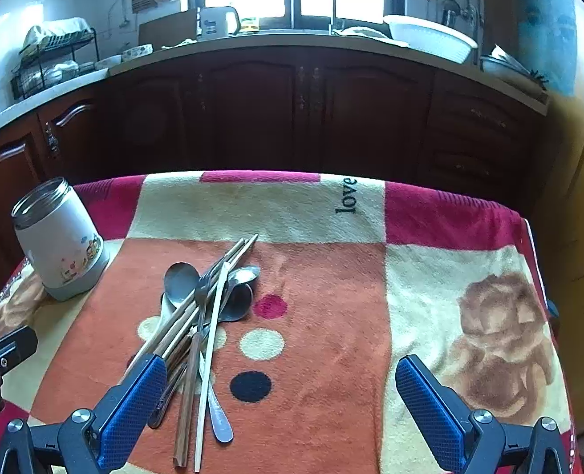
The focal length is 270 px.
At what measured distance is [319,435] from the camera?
0.164 metres

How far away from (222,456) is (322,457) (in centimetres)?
7.5

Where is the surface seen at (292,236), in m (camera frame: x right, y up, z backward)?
(0.001, 0.000, -0.327)

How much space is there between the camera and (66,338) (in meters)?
0.211

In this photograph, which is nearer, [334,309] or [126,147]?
[334,309]

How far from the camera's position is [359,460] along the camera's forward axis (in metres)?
0.147

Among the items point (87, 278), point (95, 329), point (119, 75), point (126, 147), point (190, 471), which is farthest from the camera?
point (126, 147)

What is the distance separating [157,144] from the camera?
3.414 ft

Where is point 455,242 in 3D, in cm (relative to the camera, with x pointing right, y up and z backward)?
(21.2, 0.0, -31.4)

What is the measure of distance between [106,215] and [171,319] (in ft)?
0.808

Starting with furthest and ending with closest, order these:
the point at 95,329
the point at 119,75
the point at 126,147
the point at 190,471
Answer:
the point at 126,147 > the point at 119,75 > the point at 95,329 > the point at 190,471

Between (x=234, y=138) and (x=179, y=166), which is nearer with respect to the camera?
(x=234, y=138)

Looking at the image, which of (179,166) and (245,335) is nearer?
(245,335)

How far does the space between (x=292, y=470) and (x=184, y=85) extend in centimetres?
111.7

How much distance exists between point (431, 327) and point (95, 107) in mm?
1266

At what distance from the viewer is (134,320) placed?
0.240 m

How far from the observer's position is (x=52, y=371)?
7.01 inches

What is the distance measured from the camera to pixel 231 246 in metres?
0.322

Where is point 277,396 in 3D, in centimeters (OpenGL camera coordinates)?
(-1.0, -12.5, -19.0)

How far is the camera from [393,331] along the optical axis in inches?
9.44

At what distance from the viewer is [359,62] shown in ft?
2.457

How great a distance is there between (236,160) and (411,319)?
969 millimetres

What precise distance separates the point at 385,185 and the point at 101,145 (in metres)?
1.127
